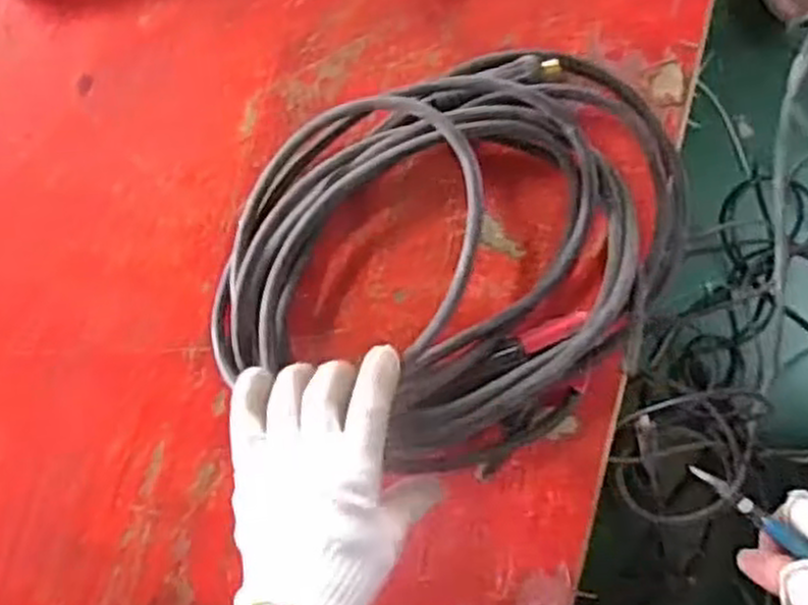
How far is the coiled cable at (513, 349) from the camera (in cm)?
59.0
